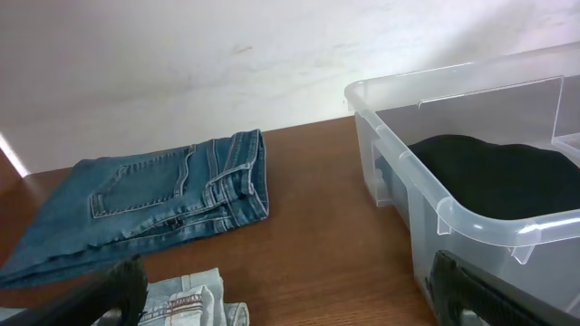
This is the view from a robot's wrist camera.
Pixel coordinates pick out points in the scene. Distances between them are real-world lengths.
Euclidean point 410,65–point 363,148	35.0 centimeters
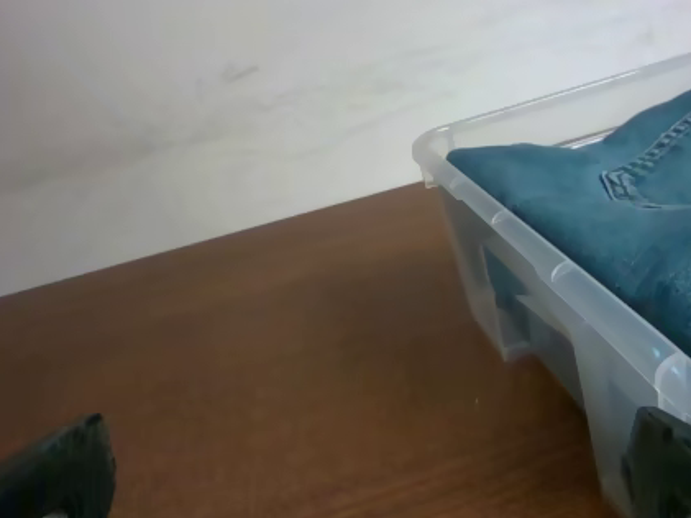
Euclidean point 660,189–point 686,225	9.0 centimeters
